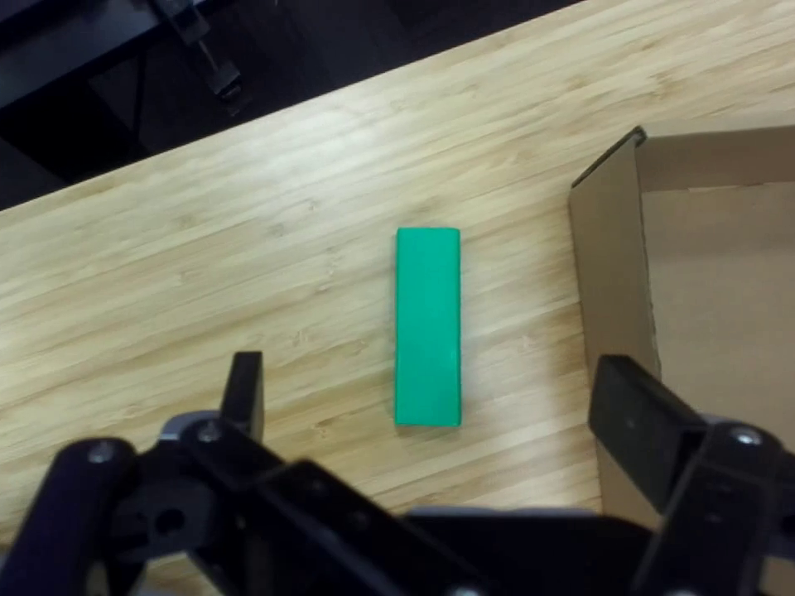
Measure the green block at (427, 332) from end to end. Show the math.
Real span ~ 9.0 cm
Endpoints: (427, 228), (427, 425)
Span in pixels = 425 - 228 = 197 px
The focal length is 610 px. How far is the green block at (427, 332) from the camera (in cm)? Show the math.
Depth = focal length * real span / span in pixels = 610 * 9.0 / 197 = 27.9 cm
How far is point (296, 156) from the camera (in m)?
0.308
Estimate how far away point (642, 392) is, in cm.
13.7
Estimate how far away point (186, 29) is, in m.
0.349
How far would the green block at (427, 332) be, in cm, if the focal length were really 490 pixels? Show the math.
Depth = focal length * real span / span in pixels = 490 * 9.0 / 197 = 22.4 cm
